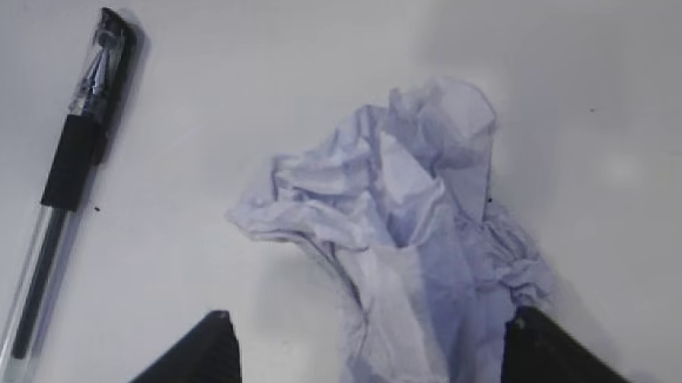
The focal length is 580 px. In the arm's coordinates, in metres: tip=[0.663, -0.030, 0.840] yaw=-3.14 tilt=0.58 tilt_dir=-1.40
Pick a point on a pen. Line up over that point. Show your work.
Pen: at (81, 147)
Going straight down, the gripper lands at: (367, 325)
Error right in the picture ≈ -0.096 m
Error up in the picture ≈ 0.052 m
Picture right, in the arm's axes = (cos(yaw), sin(yaw)) = (cos(-3.14), sin(-3.14)) = (-1.000, -0.002)
Picture up, in the arm's axes = (-sin(yaw), cos(yaw)) = (0.002, -1.000)
Move = error right × picture right + error up × picture up = -0.096 × (-1.000, -0.002) + 0.052 × (0.002, -1.000) = (0.096, -0.052) m
New position = tip + move = (0.663, -0.030) + (0.096, -0.052) = (0.759, -0.082) m
Length of the move = √(0.096² + (-0.052)²) = 0.109 m
Lined up before moving (within 0.02 m)? 0.109 ≥ 0.02, so no
